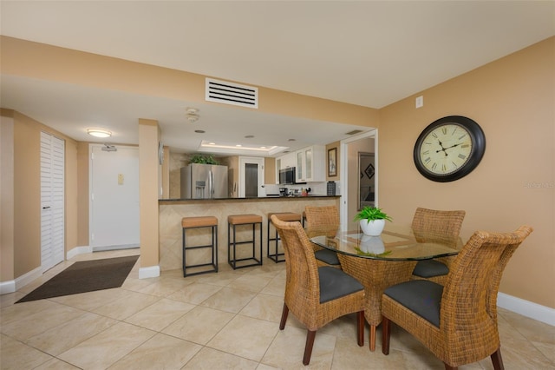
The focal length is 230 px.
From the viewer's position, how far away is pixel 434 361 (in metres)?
1.51

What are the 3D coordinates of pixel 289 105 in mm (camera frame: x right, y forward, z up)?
(155, 2977, 1047)

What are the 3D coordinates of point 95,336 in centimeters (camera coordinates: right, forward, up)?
(-145, 180, -121)

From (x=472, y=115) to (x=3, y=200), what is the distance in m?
5.24

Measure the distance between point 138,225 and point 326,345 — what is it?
170 inches

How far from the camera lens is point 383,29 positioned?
182cm

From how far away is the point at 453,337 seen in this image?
3.83 ft

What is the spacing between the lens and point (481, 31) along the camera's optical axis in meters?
1.86

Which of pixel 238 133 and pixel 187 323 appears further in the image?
pixel 238 133

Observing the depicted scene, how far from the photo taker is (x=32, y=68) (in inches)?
76.4

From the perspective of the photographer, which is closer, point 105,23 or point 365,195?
point 105,23

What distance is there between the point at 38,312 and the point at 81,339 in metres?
0.83

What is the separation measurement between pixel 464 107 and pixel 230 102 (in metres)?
2.64

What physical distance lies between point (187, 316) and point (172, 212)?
1.56 metres

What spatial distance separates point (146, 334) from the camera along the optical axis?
181 cm

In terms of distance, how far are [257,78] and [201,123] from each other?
1175 mm

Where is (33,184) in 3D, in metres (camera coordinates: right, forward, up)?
(-3.16, 2.92, 0.01)

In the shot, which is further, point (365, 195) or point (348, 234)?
point (365, 195)

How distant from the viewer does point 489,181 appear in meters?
2.30

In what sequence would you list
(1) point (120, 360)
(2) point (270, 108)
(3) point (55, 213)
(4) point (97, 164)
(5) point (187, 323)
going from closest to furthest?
(1) point (120, 360)
(5) point (187, 323)
(2) point (270, 108)
(3) point (55, 213)
(4) point (97, 164)

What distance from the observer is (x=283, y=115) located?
296cm

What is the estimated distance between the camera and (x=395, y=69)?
2422mm

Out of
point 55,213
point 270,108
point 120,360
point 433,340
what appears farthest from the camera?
point 55,213
